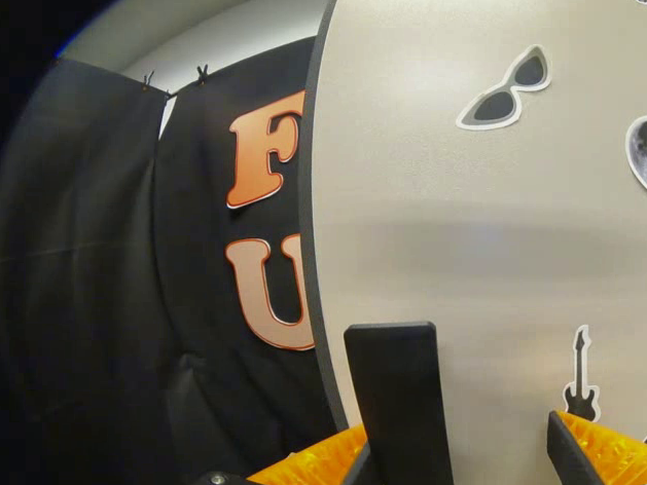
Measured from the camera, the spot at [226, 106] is 86.2 centimetres away.
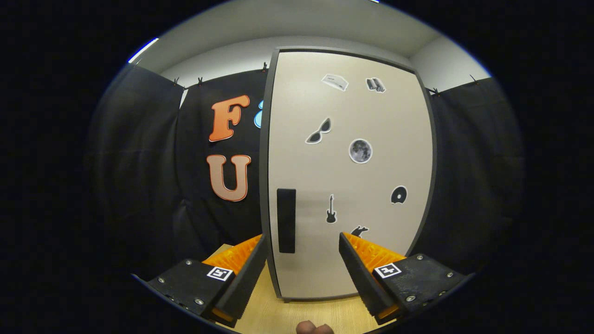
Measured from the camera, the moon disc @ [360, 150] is 25.7 centimetres away.
